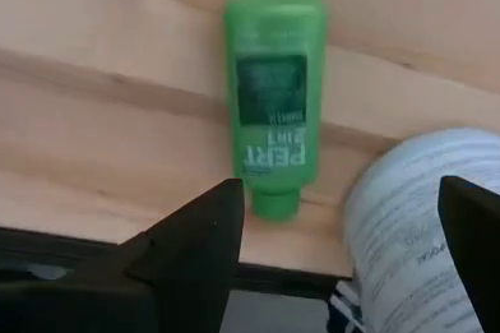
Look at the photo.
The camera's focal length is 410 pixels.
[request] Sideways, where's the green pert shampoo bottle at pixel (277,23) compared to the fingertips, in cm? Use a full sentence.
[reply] Measured sideways from the fingers, the position of the green pert shampoo bottle at pixel (277,23) is 2.2 cm left.
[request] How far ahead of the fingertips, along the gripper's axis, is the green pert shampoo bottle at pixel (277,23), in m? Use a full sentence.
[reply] The along-axis distance from the fingertips to the green pert shampoo bottle at pixel (277,23) works out to 0.059 m.
